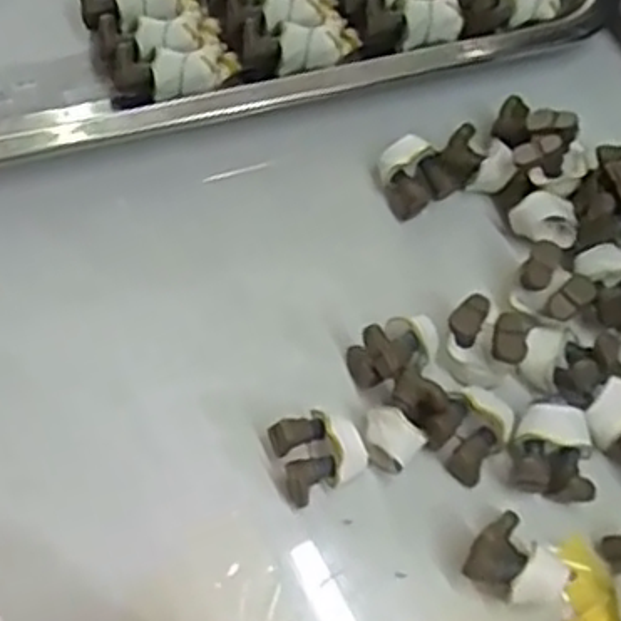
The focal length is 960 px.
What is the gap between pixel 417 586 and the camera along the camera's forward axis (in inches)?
11.96

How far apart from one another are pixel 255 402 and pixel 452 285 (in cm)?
8.4

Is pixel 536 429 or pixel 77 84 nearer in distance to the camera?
pixel 536 429

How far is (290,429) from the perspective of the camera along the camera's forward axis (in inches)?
11.96

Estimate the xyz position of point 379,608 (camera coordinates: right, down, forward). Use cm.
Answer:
(2.0, 8.9, 30.1)

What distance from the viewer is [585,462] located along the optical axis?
1.048 feet

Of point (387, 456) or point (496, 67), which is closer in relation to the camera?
point (387, 456)

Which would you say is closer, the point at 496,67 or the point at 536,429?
the point at 536,429

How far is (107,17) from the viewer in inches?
14.39

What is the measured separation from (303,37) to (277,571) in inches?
7.82

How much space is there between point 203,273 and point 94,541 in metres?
0.103

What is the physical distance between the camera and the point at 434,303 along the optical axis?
1.133ft

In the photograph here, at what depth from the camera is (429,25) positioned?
0.376 meters

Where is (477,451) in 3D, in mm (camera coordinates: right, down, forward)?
(52, 43, 310)

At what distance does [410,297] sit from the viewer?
347 millimetres

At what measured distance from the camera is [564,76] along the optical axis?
0.394 metres

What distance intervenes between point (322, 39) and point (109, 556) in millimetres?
205

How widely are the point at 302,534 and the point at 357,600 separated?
25mm

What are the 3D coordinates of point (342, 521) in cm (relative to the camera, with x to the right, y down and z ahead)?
(0.9, 6.5, 30.9)

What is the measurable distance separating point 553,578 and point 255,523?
0.089 m

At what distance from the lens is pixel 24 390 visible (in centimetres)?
32.7
